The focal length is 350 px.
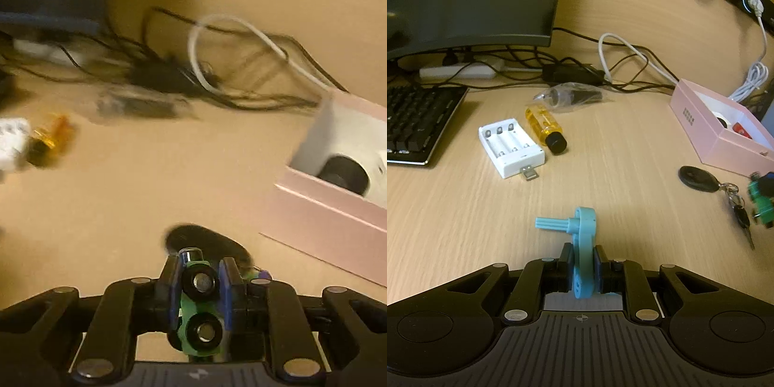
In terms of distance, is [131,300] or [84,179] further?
[84,179]

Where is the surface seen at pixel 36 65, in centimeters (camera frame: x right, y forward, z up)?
(-26.5, 51.7, 21.3)

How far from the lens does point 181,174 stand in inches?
13.00

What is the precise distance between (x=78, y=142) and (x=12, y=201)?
10.5 cm

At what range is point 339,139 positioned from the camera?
39.1cm

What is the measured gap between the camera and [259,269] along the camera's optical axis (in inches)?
9.88

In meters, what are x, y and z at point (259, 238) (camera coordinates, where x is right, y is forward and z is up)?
(0.053, 0.276, -0.036)

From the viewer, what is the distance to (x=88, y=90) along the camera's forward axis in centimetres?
45.3

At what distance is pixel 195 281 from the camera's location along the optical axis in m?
0.122

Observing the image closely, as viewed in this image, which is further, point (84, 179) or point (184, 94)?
point (184, 94)

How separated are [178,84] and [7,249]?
0.308 m

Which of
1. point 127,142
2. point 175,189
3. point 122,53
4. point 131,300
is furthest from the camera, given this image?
point 122,53

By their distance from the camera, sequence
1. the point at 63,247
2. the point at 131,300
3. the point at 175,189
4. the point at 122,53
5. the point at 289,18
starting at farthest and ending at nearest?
1. the point at 122,53
2. the point at 289,18
3. the point at 175,189
4. the point at 63,247
5. the point at 131,300

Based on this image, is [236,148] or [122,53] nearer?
[236,148]

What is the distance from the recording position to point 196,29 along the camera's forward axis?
1.328 feet

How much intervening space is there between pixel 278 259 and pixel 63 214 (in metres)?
0.177

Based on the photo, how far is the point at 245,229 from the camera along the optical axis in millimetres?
283

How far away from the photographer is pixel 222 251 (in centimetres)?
25.8

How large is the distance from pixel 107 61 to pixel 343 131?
1.247 ft

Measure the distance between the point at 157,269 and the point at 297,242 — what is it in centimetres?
11.0

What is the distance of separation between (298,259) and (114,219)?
150 millimetres

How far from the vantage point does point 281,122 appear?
43.1 cm

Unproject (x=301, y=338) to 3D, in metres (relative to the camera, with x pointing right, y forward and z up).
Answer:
(0.022, 0.066, -0.031)
